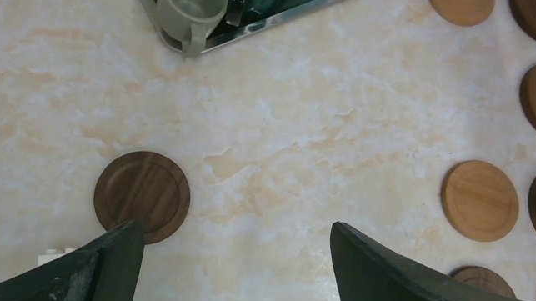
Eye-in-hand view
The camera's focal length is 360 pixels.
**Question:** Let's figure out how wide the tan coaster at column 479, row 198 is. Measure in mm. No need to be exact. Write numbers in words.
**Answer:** Ninety-one millimetres.

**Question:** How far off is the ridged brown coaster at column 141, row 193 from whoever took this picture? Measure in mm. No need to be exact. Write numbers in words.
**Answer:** Three hundred forty-four millimetres.

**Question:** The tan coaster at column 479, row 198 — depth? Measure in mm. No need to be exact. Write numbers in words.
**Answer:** Three hundred ninety millimetres.

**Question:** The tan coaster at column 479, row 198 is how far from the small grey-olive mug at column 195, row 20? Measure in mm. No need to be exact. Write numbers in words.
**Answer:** Three hundred fifty-one millimetres.

